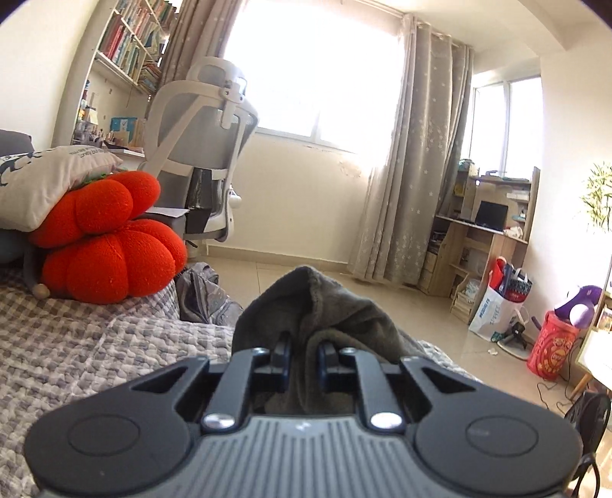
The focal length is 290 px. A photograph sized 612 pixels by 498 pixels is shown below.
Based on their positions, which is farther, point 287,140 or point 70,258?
point 287,140

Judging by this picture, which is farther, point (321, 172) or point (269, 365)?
point (321, 172)

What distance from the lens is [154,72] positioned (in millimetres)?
1512

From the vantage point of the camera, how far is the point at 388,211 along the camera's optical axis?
7.207 feet

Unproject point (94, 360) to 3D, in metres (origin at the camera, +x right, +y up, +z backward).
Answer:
(-0.284, -0.125, -0.300)

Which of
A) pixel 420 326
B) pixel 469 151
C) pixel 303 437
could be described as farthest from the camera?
pixel 469 151

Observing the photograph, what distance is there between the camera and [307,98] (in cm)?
207.2

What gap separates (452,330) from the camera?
168.2 centimetres

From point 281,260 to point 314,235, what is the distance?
35.0 centimetres

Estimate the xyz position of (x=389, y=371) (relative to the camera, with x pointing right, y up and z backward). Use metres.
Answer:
(0.028, -0.033, -0.086)

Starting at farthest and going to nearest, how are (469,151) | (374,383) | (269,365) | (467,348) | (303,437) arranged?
(469,151)
(467,348)
(269,365)
(374,383)
(303,437)

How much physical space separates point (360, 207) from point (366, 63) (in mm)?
1352

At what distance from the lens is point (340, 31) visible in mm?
1881

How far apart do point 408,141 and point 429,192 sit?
48.0 centimetres

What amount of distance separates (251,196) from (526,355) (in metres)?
2.340

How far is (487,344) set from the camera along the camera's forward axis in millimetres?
1527

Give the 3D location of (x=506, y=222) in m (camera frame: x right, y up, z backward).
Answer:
(1.667, 0.384, -1.878)

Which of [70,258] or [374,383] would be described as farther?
[70,258]

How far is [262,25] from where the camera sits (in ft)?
5.771

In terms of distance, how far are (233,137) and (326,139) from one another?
1375 millimetres

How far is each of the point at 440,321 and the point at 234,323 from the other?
1.522 metres

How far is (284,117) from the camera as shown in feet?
6.876

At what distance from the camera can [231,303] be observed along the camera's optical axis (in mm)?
973
